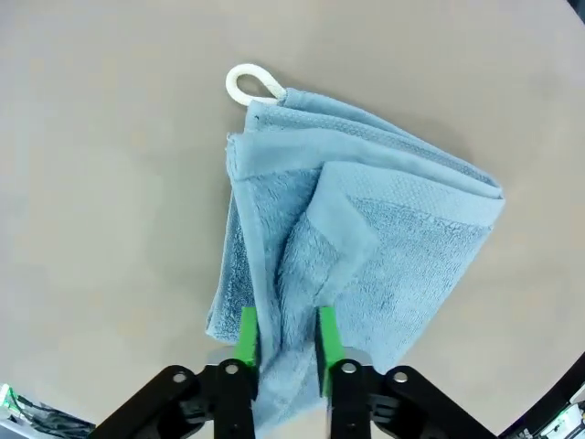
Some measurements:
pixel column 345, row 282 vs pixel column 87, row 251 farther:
pixel column 87, row 251
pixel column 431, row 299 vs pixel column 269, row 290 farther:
pixel column 431, row 299
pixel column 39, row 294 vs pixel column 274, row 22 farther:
pixel column 39, row 294
